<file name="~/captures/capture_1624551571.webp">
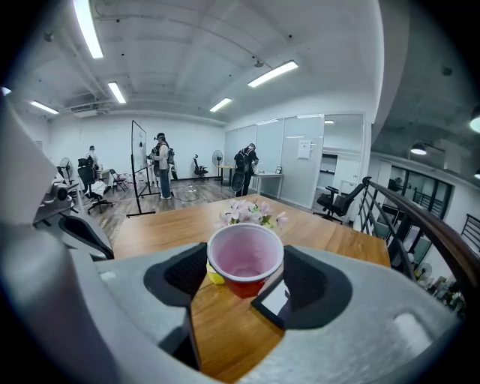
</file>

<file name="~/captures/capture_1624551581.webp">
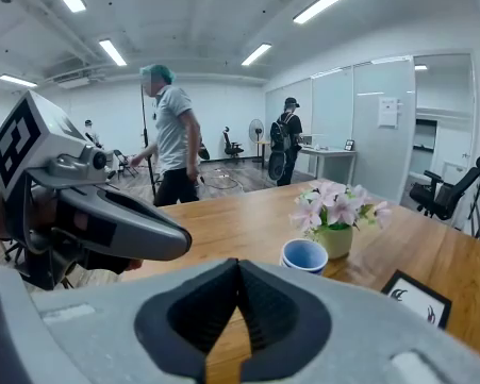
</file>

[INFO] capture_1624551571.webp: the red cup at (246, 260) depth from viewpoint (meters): 0.12
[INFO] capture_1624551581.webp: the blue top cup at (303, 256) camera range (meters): 0.28
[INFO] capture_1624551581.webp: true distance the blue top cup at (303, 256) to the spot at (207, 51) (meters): 5.47
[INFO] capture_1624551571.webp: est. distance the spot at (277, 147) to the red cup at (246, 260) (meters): 3.53
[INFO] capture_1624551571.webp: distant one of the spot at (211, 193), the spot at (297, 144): spot at (211, 193)
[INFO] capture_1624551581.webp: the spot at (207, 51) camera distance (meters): 3.64
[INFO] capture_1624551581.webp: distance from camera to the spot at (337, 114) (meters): 2.77
